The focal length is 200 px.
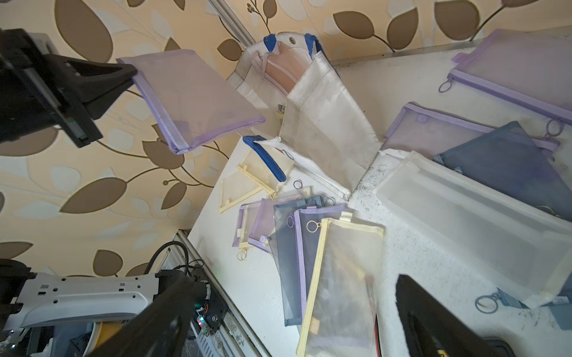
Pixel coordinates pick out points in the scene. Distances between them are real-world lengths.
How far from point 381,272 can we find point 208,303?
46.6 cm

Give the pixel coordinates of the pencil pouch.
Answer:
(198, 102)

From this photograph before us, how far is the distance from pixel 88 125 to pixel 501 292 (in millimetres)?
568

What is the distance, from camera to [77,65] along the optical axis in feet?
0.803

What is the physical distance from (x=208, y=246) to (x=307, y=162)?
527mm

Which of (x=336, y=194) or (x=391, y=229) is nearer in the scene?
(x=391, y=229)

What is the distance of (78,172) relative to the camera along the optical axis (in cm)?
57.4

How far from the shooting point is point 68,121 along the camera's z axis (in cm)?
23.6

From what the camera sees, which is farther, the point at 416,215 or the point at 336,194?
the point at 336,194

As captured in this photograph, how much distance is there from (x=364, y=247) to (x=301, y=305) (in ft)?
0.551

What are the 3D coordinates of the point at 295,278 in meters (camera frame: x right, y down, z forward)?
(0.010, 0.205, 0.428)

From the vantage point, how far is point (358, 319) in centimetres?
34.0

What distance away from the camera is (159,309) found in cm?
7.4

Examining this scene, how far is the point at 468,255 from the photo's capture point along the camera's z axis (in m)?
0.288

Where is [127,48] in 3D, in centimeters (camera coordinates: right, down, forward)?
(-48.1, -34.5, 58.5)

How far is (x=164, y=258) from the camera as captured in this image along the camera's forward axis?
31.93 inches

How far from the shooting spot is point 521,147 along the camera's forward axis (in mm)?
296

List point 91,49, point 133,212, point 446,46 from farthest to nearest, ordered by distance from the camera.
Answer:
point 133,212 → point 91,49 → point 446,46
